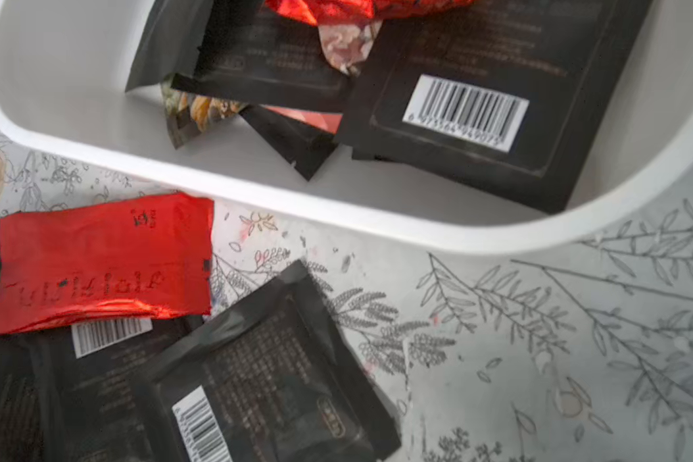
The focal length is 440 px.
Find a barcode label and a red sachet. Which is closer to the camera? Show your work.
Barcode label: at (452, 107), depth ≈ 14.6 cm
Red sachet: at (119, 258), depth ≈ 18.9 cm
Comparison: 14.6 < 18.9
Closer: barcode label
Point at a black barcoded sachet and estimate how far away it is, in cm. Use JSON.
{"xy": [267, 422], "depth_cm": 16.8}
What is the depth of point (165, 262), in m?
0.189
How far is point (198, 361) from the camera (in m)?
0.184
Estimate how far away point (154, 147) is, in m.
0.220
